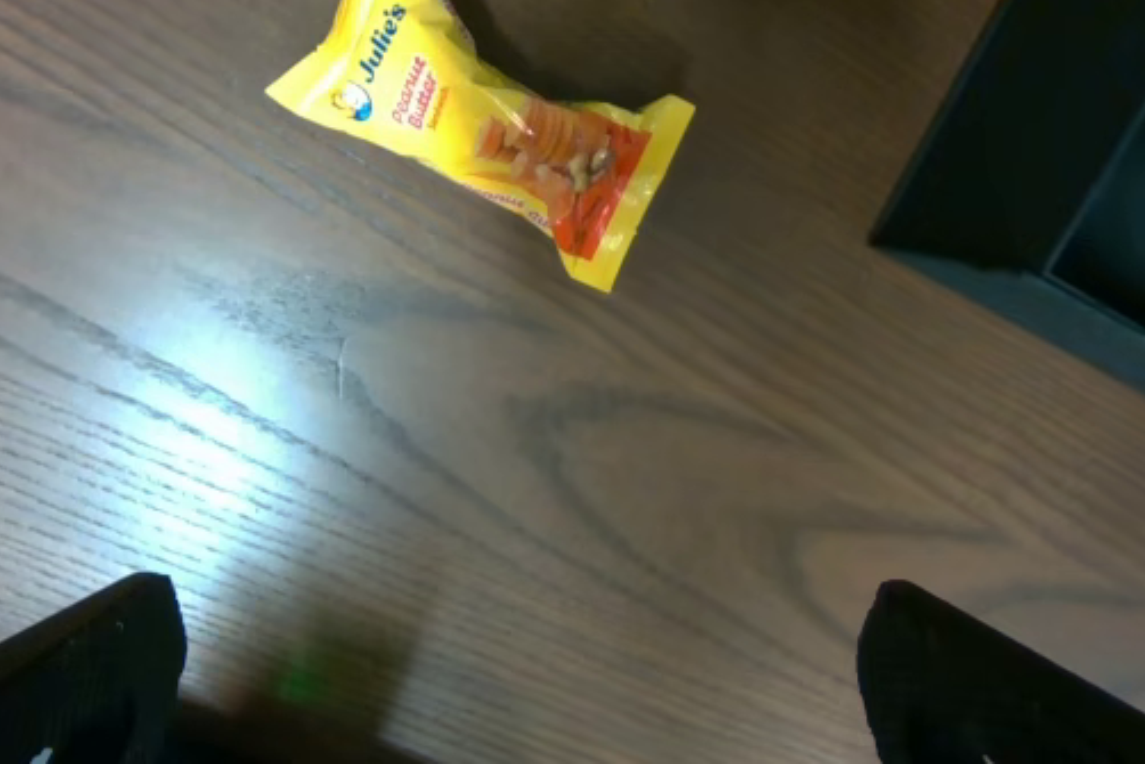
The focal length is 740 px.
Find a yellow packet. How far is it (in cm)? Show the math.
Position in the image: (391, 83)
Edges: (334, 22), (648, 200)
Size in the image = √((648 − 334)² + (200 − 22)²) = 361 px
Actual size ≈ 10.8 cm
Distance = focal length × actual size ÷ size in the image = 740 × 10.8 ÷ 361 = 22.1 cm
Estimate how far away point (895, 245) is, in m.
0.259
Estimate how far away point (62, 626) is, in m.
0.076
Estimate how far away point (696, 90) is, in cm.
25.5
